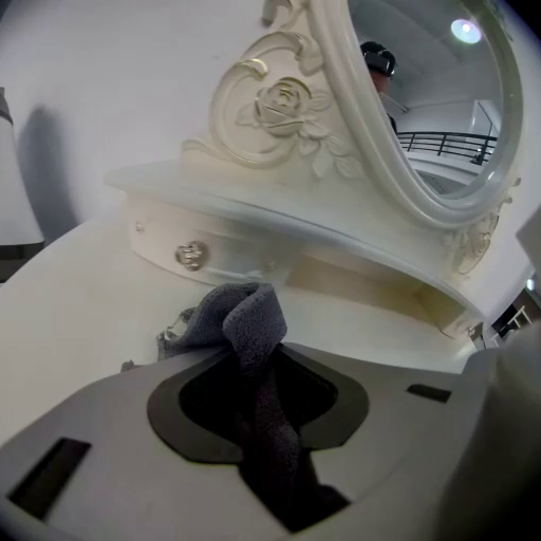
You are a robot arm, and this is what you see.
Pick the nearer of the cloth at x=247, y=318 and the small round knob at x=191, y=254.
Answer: the cloth
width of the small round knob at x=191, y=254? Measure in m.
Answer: 0.024 metres
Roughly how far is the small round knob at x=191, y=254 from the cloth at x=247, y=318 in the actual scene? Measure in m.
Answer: 0.069 metres
